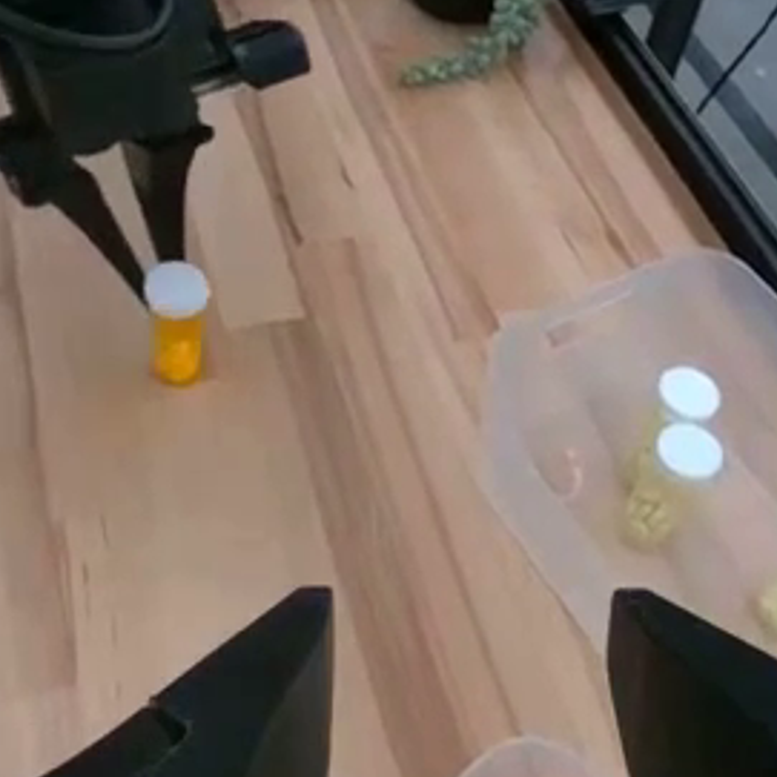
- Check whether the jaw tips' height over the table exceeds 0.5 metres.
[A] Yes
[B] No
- B
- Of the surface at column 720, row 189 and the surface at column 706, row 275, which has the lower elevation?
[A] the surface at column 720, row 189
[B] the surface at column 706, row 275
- A
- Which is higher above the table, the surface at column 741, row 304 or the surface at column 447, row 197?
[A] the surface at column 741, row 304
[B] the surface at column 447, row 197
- A
